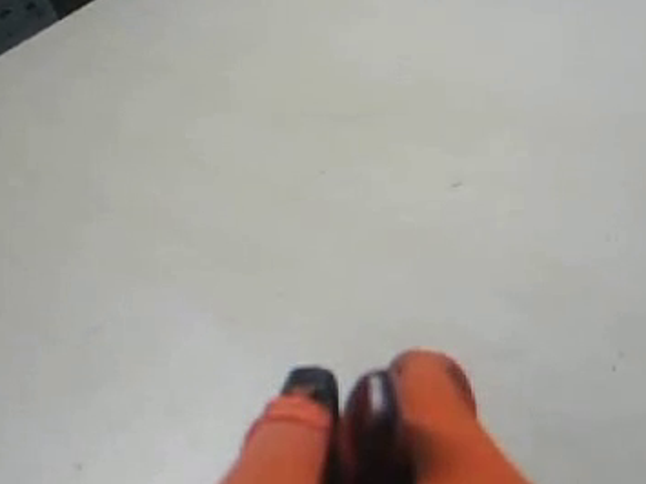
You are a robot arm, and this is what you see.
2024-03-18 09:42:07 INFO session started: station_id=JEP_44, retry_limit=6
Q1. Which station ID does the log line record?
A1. The station ID is JEP_44.

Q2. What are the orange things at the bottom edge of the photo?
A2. Gripper fingers

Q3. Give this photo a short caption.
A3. Gripper above a pale surface

Q4. How far from the camera would you say the spot at (x=404, y=461) is?
A4. 3.6in

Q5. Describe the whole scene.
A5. Two orange gripper fingers reach in from the bottom of the view, with a dark, shiny item between them. Below is a mostly bare, pale surface with a few small specks. Something dark shows in the top left corner.

